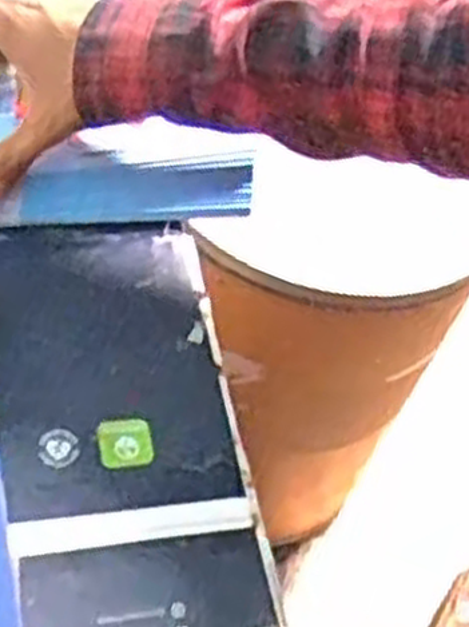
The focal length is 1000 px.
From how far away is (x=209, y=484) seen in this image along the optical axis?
1.624 feet

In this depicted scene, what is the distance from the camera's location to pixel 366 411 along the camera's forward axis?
1079 millimetres

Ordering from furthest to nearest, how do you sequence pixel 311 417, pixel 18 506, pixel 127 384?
pixel 311 417 → pixel 127 384 → pixel 18 506

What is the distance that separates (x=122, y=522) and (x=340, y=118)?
212 millimetres

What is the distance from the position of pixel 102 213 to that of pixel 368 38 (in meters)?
0.19

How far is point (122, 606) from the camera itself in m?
0.45

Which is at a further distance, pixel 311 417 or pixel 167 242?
pixel 311 417

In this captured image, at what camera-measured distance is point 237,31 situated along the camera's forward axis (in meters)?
0.45

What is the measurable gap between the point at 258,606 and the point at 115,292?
179 mm

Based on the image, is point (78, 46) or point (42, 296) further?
point (42, 296)

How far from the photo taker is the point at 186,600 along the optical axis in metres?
0.46

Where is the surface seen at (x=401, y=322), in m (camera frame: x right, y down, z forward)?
(0.151, 0.007, 0.934)

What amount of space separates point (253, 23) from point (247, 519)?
231 mm

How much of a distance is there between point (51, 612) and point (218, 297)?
19.24 inches

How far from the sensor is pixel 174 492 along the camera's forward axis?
0.49m

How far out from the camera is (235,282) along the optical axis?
0.89 m

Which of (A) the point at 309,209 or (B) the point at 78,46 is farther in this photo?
(A) the point at 309,209

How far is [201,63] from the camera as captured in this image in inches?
17.91

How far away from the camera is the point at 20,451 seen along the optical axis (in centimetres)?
48.1

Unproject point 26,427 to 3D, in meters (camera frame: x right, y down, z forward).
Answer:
(-0.102, 0.056, 0.489)

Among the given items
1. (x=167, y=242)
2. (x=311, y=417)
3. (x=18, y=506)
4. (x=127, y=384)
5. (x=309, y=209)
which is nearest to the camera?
(x=18, y=506)

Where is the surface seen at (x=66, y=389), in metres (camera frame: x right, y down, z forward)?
(-0.085, 0.038, 0.505)

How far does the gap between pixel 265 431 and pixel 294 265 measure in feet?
0.95
